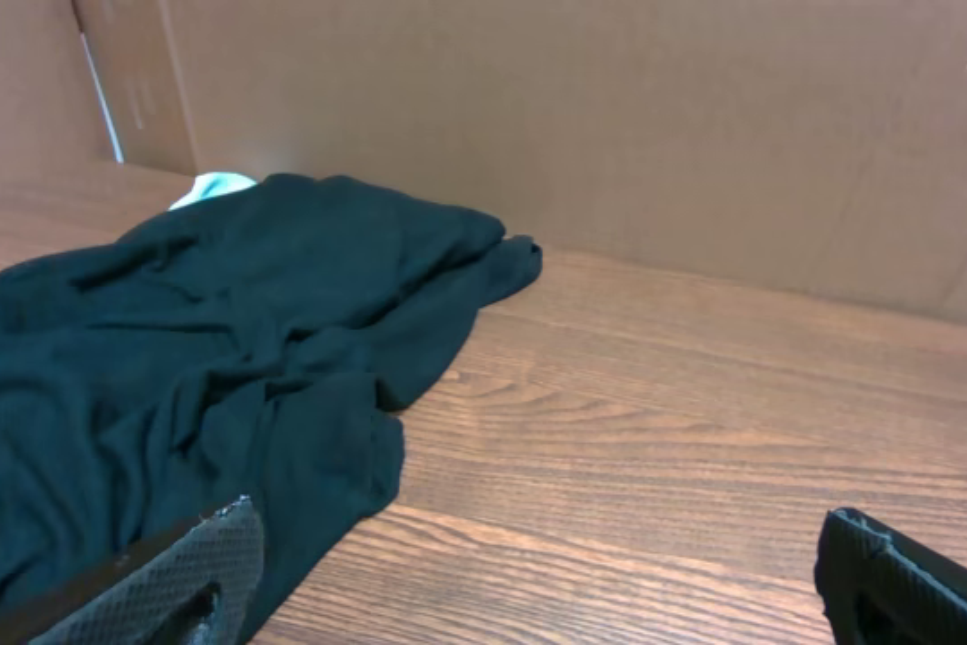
1. tcp to the black garment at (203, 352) along the approach axis, how far
In inches, please.
7.8 inches.
2. The black garment: left or right of the hand?
Left.
